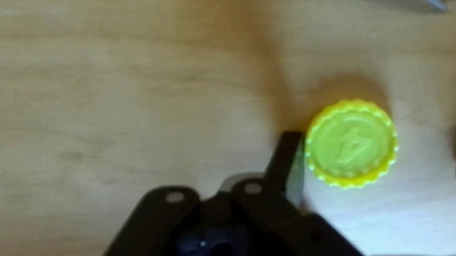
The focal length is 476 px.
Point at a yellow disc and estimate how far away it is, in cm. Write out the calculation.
Location: (351, 142)
Opposite edges: (303, 144), (397, 144)
Size in pixels = 397 - 303 = 94 px
Physical size ~ 3.1 cm
Distance = focal length * physical size / size in pixels = 476 * 3.1 / 94 = 15.7 cm
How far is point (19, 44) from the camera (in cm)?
14.3
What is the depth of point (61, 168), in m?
0.161
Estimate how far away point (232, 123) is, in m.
0.159
